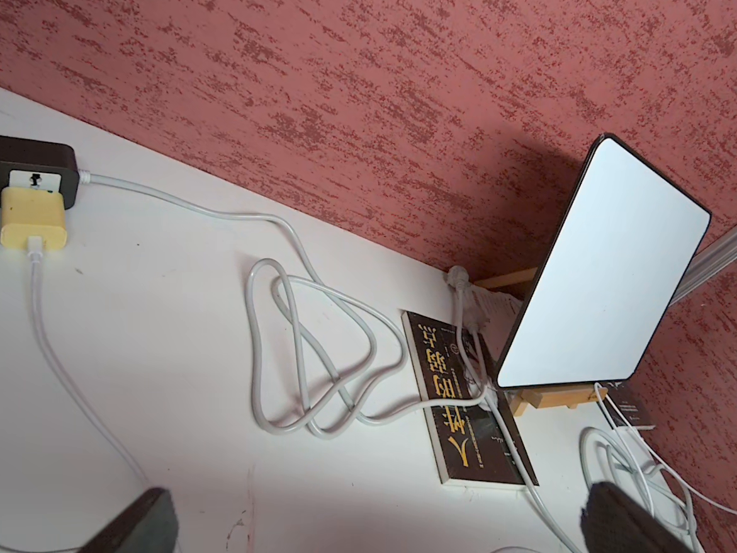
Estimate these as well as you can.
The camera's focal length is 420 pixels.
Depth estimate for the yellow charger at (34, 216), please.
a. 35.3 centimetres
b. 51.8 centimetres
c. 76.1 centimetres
a. 35.3 centimetres
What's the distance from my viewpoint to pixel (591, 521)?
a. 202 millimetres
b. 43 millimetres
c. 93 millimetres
c. 93 millimetres
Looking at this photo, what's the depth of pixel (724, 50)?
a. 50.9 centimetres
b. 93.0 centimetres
a. 50.9 centimetres
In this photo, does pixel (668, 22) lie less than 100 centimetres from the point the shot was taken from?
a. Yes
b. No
a. Yes
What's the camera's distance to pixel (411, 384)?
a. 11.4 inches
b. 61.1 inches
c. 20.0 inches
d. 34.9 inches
c. 20.0 inches
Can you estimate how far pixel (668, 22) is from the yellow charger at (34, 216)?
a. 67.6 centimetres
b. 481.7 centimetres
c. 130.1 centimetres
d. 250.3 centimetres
a. 67.6 centimetres
